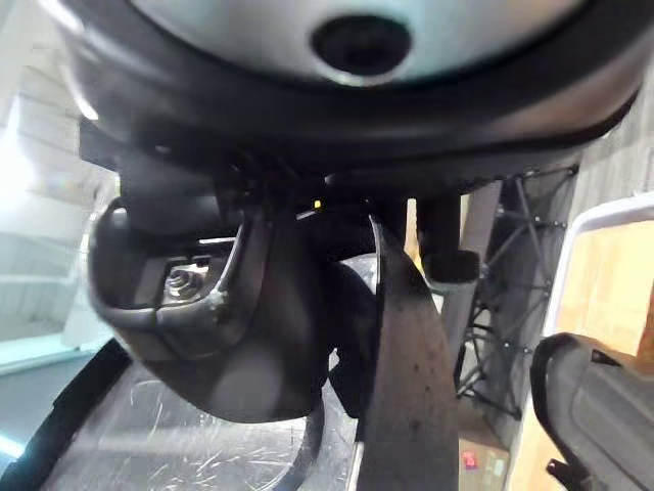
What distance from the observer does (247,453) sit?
0.10 metres

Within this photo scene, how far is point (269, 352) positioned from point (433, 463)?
4.4 cm

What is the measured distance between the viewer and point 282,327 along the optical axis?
6.7 centimetres

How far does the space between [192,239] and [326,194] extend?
0.104 feet

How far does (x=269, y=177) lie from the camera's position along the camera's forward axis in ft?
0.21

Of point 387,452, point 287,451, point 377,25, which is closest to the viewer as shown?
point 377,25

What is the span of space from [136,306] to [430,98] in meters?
0.06

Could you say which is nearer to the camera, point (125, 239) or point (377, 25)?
point (377, 25)

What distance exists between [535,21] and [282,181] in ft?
0.16

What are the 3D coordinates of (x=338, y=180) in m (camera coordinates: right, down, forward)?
(0.001, -0.015, 0.066)

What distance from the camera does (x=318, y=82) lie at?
4.7 centimetres

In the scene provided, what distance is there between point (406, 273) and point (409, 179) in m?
0.03

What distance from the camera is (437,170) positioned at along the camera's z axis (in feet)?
0.20

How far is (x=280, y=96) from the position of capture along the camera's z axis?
0.156 ft

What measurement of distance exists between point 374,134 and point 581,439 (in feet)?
1.19

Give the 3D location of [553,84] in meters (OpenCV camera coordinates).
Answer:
(0.032, -0.024, 0.045)

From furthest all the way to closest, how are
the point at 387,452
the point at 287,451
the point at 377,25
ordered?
the point at 287,451
the point at 387,452
the point at 377,25

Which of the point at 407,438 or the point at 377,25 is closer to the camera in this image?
the point at 377,25

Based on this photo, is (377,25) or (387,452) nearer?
(377,25)

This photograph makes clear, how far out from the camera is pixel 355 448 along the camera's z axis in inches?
2.25

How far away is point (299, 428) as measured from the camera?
0.09 meters

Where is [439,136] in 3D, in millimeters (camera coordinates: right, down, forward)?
(18, -19, 51)

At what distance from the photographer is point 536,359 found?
1.249 feet
